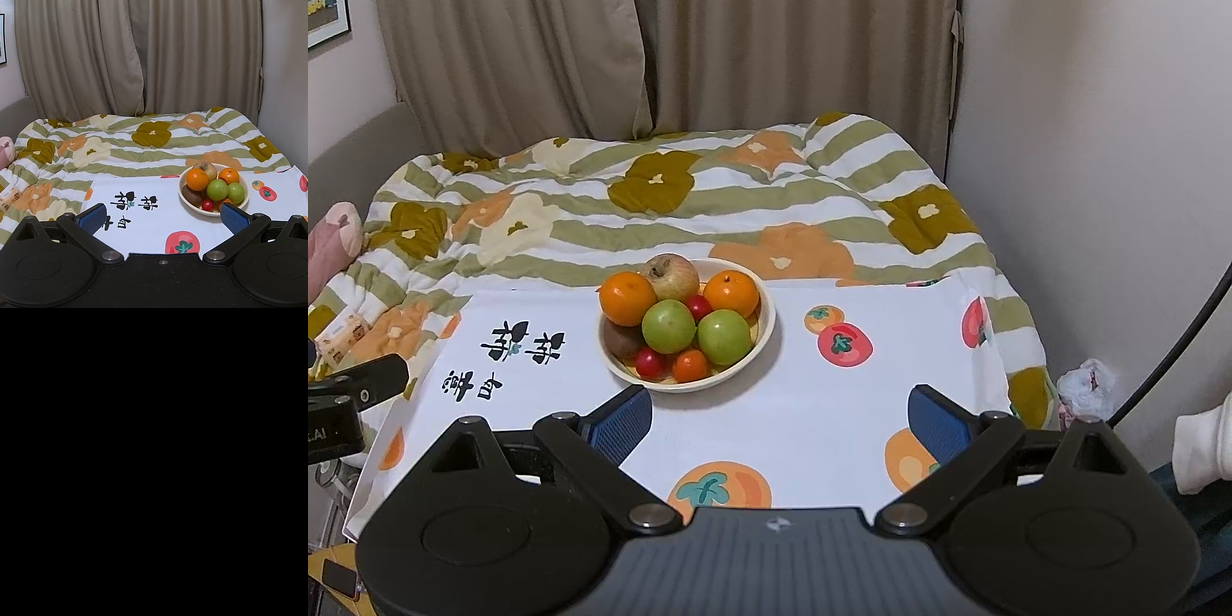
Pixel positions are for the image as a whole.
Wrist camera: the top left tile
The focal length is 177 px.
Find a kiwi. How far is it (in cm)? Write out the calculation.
Pixel: (191, 196)
Endpoints: (181, 191), (201, 201)
Size in pixels = √((201 - 181)² + (201 - 191)²) = 22 px
Physical size ≈ 5.8 cm
Depth = focal length × physical size / size in pixels = 177 × 5.8 / 22 = 46.7 cm
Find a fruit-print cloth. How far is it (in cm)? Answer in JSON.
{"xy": [156, 227], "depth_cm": 40.4}
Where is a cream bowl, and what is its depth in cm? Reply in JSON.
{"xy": [245, 201], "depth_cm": 40.5}
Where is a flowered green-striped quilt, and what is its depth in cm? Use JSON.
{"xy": [142, 142], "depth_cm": 108.1}
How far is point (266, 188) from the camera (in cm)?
48.0
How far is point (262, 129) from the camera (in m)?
1.404
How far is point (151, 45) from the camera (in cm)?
110.0
